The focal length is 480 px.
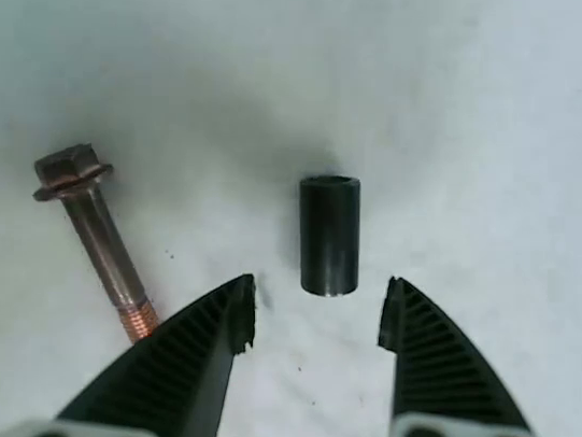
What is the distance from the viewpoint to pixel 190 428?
0.085m

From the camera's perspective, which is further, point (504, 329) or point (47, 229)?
point (504, 329)

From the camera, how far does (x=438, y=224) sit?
0.529 ft

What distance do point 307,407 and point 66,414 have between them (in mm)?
98

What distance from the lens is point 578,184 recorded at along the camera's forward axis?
0.172m

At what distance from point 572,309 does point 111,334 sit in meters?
0.162

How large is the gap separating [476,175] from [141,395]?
0.405ft

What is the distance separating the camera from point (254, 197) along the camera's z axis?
5.67 inches

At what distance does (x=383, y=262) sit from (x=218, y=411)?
0.246ft

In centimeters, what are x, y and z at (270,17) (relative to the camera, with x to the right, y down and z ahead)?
(-0.6, -5.6, 13.5)

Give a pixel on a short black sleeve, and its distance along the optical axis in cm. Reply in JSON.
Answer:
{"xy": [328, 234], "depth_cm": 13.5}

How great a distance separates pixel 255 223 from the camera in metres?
0.146

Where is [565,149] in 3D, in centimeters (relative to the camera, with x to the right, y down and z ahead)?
(9.4, -2.4, 16.8)

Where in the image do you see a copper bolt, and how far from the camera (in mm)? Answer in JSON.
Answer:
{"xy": [96, 240], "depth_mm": 127}

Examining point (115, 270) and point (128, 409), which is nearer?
point (128, 409)

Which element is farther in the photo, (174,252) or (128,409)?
(174,252)

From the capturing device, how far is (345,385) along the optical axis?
6.51 inches

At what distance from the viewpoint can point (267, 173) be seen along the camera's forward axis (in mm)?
143

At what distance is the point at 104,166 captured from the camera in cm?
12.6
